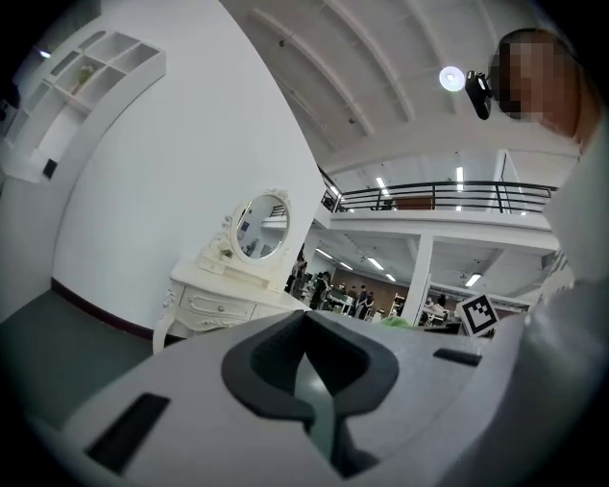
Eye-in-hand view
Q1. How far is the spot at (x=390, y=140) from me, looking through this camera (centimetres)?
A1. It's 345.3 centimetres away.

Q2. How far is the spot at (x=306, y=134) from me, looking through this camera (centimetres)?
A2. It's 457.5 centimetres away.

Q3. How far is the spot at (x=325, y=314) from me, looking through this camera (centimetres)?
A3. It's 9.8 centimetres away.

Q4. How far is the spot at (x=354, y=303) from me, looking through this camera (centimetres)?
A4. It's 565.1 centimetres away.

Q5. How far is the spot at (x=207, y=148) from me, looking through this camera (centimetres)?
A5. It's 82.5 centimetres away.

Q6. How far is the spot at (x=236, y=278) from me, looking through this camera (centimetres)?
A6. It's 105.7 centimetres away.

